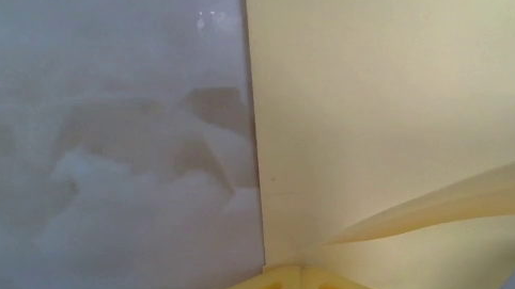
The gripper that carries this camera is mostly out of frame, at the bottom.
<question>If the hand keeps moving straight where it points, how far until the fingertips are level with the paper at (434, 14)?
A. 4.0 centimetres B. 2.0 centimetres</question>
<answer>B</answer>
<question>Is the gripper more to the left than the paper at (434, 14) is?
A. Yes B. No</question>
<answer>A</answer>
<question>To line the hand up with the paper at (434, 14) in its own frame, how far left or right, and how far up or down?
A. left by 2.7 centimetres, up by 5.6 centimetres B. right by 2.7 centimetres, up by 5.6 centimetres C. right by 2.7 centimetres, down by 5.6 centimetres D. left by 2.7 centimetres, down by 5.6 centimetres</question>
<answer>B</answer>
